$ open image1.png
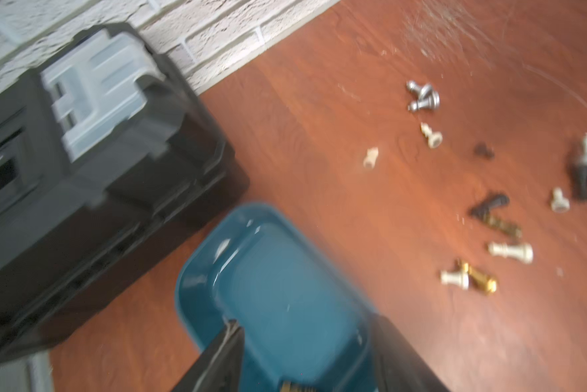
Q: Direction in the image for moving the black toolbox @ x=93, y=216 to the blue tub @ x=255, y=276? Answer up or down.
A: down
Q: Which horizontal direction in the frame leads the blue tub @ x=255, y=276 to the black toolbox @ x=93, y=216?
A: left
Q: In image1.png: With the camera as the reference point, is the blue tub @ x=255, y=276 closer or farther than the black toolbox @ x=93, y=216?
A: farther
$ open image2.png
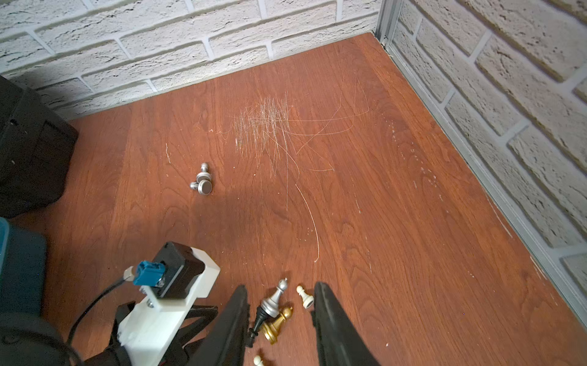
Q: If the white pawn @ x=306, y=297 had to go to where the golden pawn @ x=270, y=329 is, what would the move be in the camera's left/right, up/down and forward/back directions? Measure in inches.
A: 1.7 to the left, 1.0 down and 0.6 back
